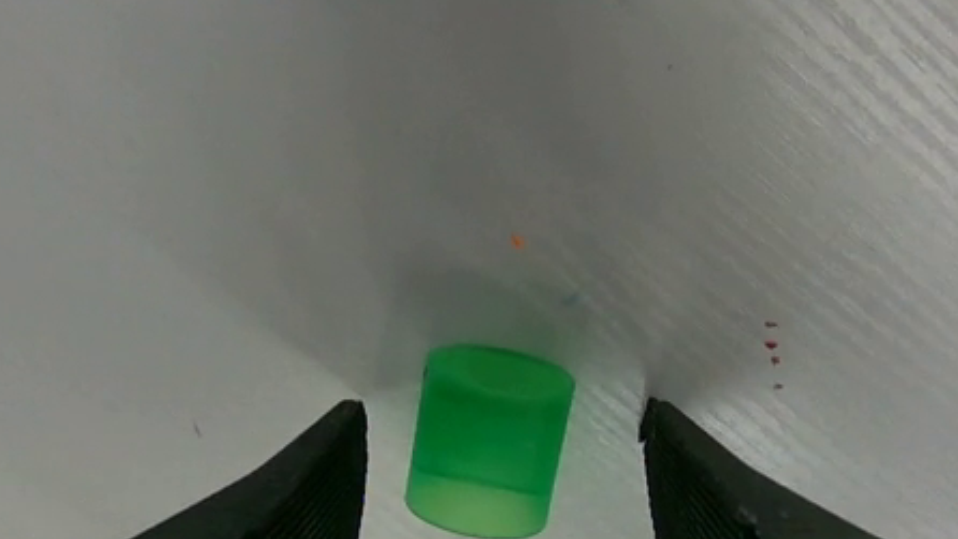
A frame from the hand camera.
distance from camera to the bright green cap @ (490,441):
14 cm
